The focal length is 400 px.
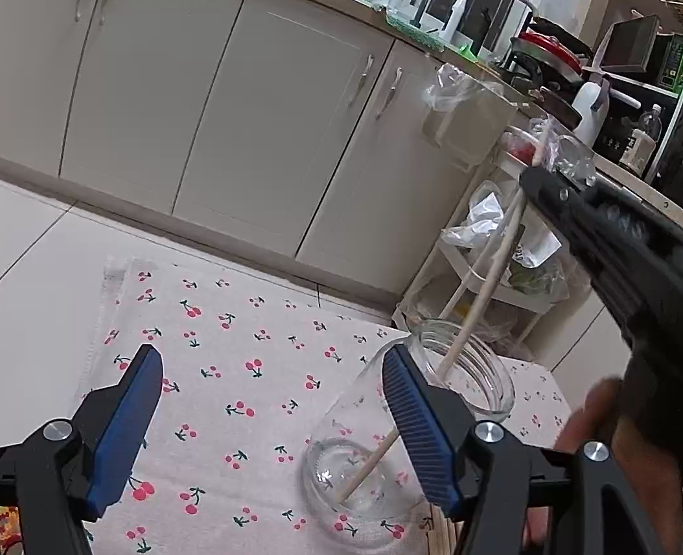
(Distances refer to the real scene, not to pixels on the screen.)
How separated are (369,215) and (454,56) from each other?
50.0 centimetres

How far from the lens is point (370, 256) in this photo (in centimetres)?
118.0

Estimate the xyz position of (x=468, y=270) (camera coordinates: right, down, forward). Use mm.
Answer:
(329, -15, 993)

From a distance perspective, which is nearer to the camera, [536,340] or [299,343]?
[299,343]

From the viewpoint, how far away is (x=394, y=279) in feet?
4.06

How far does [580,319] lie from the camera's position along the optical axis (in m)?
1.02

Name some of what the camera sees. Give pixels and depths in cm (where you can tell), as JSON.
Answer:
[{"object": "cherry-print cloth", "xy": [221, 476], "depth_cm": 20.9}, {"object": "glass jar", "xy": [361, 445]}]

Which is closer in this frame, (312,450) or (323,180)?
(312,450)

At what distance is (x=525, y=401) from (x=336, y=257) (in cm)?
81.3

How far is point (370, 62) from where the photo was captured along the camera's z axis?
0.89 meters

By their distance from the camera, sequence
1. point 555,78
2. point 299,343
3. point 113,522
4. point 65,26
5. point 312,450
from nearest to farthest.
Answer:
point 113,522 < point 312,450 < point 299,343 < point 65,26 < point 555,78

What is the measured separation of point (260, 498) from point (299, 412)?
0.08 meters

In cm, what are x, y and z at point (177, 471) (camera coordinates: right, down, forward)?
(-8.8, 11.4, 19.6)

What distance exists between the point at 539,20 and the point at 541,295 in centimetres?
106.7

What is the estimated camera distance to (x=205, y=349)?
0.925 feet

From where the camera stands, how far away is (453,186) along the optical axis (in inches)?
42.26

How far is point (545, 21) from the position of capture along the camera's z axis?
45.81 inches

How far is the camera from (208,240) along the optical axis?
3.681 feet
